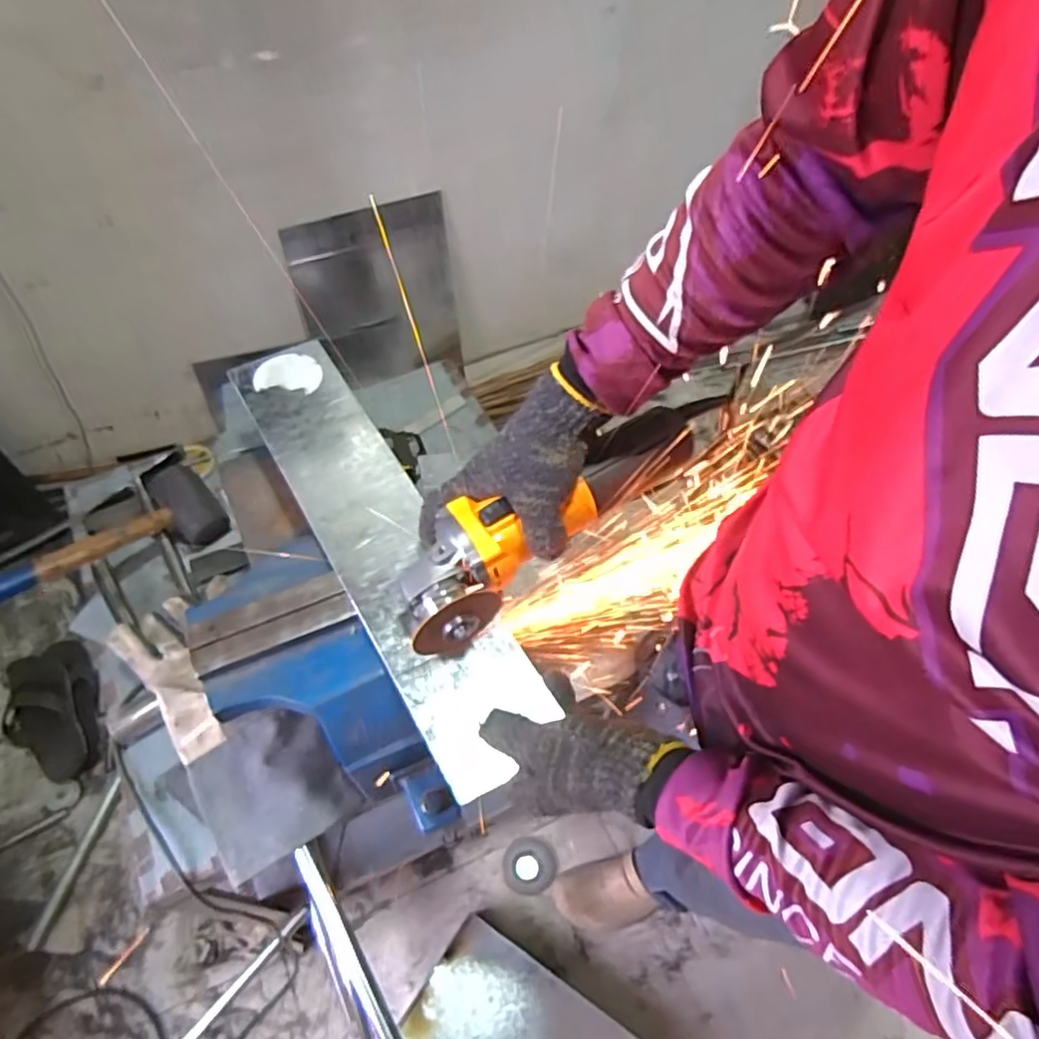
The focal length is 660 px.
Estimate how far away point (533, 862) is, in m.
1.176
